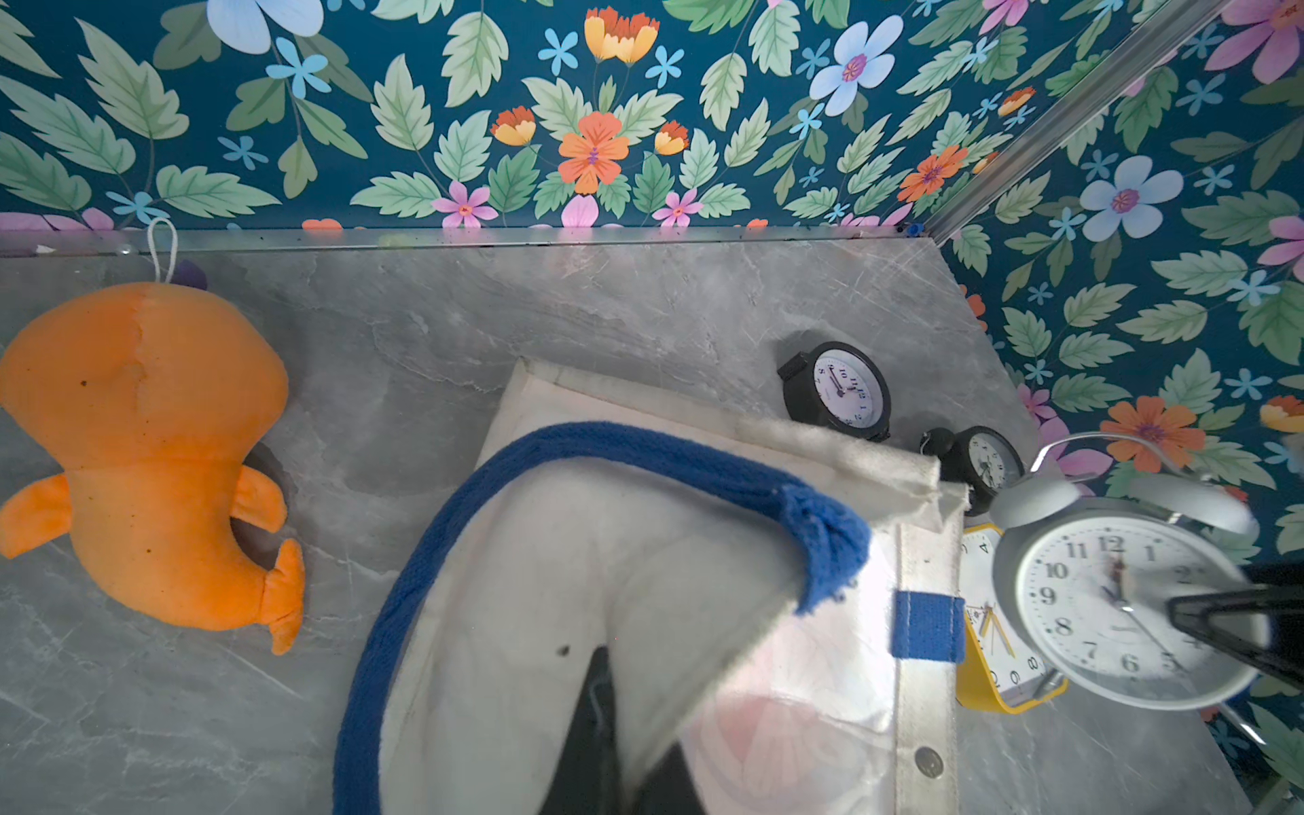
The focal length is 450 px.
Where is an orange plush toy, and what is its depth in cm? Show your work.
Pixel: (148, 452)
Opposite edges: (152, 282), (152, 617)
Size in the image = 617 - 282 = 335 px
Actual size ~ 18.4 cm
Depth = focal length * actual size / size in the image = 450 * 18.4 / 335 = 24.7 cm
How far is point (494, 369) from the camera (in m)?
0.412
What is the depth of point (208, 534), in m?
0.272
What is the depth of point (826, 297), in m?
0.587
